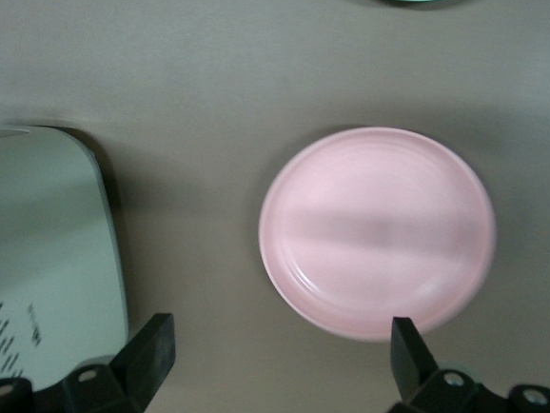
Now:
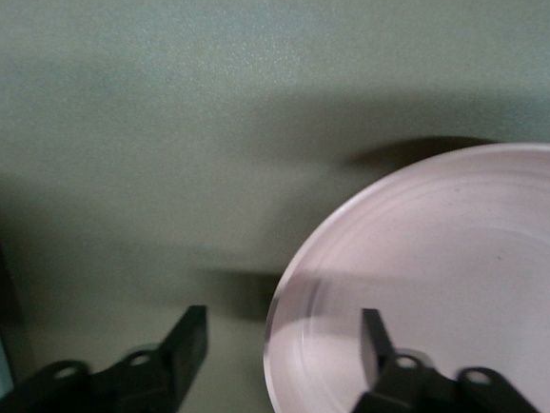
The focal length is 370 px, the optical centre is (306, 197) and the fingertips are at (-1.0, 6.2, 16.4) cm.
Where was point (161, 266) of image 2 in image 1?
[205, 195]
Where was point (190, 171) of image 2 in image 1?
[223, 142]
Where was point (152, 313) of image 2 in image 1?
[199, 221]
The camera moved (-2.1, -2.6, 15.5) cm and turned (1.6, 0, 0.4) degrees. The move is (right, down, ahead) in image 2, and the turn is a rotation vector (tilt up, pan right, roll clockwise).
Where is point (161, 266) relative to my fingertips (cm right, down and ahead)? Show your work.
Same point in image 1: (205, 195)
Lens distortion: small
Without the rotation = (205, 195) rotated by (-1.6, 0, -0.4) degrees = (205, 206)
Parallax in y = 206 - 266 = -60 px
Pixels from centre = 206 - 197 = 9 px
Depth = (focal length * move down - pixels from centre * move ahead) / parallax = (370 * (-2.6) - 9 * 15.5) / (-60) = (-962 - 139.5) / (-60) = -1101.5 / (-60) = 18.4 cm
Right of the camera = (x - centre x) * depth / focal length = (161 - 306) * 18.4 / 370 = -7.2 cm
Down from the camera = (y - centre y) * depth / focal length = (266 - 197) * 18.4 / 370 = 3.4 cm
Offset = (right, down, depth) - fingertips = (-7.2, 3.4, 18.4) - (-1.0, 6.2, 16.4) = (-6.2, -2.8, 2.0) cm
Between the fingers? no
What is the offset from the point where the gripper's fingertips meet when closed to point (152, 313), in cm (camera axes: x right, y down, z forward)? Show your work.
Same point in image 1: (199, 221)
Lens distortion: small
Without the rotation = (199, 221) rotated by (-1.6, 0, -0.4) degrees = (199, 232)
Parallax in y = 232 - 313 = -81 px
Pixels from centre = 232 - 197 = 35 px
Depth = (focal length * move down - pixels from centre * move ahead) / parallax = (370 * (-2.6) - 35 * 15.5) / (-81) = (-962 - 542.5) / (-81) = -1504.5 / (-81) = 18.6 cm
Right of the camera = (x - centre x) * depth / focal length = (152 - 306) * 18.6 / 370 = -7.7 cm
Down from the camera = (y - centre y) * depth / focal length = (313 - 197) * 18.6 / 370 = 5.8 cm
Offset = (right, down, depth) - fingertips = (-7.7, 5.8, 18.6) - (-1.0, 6.2, 16.4) = (-6.7, -0.4, 2.2) cm
Between the fingers? no
